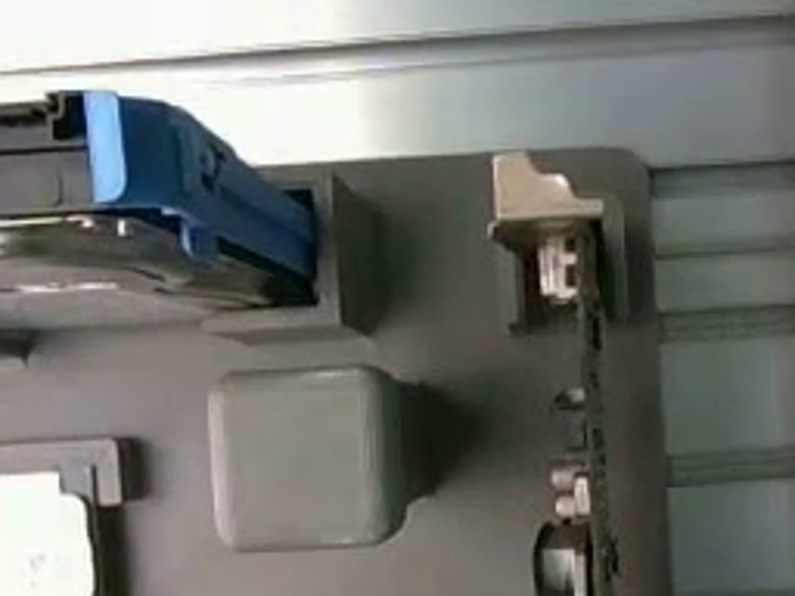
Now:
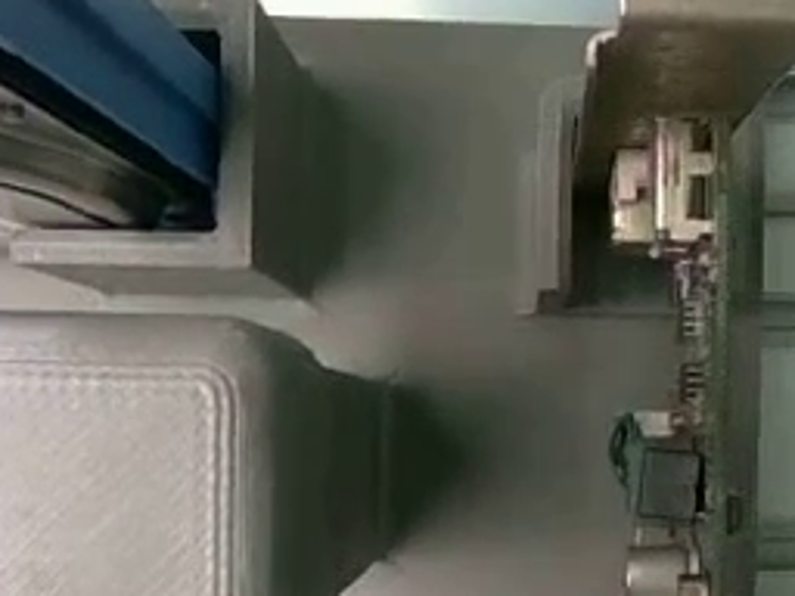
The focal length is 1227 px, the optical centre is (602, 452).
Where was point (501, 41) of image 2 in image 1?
[479, 164]
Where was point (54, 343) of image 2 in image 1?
[299, 377]
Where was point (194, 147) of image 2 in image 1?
[302, 258]
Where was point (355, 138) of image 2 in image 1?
[393, 232]
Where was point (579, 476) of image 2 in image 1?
[549, 433]
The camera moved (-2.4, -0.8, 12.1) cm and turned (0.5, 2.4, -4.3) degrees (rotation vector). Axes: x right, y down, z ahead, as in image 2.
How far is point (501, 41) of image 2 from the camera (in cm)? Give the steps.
Match in image 1: (479, 164)
Lens distortion: small
Corrected for the turn = (479, 164) rotated by (-0.5, -2.4, 4.3) degrees = (449, 164)
Shift in y = 164 - 41 = 123 px
Pixels from centre = 164 - 452 = -288 px
Depth = (focal length × move down - pixels from centre × move ahead) / shift = (1227 × (-0.8) - (-288) × 12.1) / 123 = (-981.6 - (-3484.8)) / 123 = 2503.2 / 123 = 20.4 cm
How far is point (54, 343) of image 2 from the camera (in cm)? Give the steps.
Match in image 1: (299, 377)
Lens distortion: small
Corrected for the turn = (299, 377) rotated by (-0.5, -2.4, 4.3) degrees = (250, 362)
Shift in x = 250 - 54 = 196 px
Pixels from centre = 250 - 602 = -352 px
Depth = (focal length × move right - pixels from centre × move ahead) / shift = (1227 × (-2.4) - (-352) × 12.1) / 196 = (-2944.8 - (-4259.2)) / 196 = 1314.4 / 196 = 6.7 cm
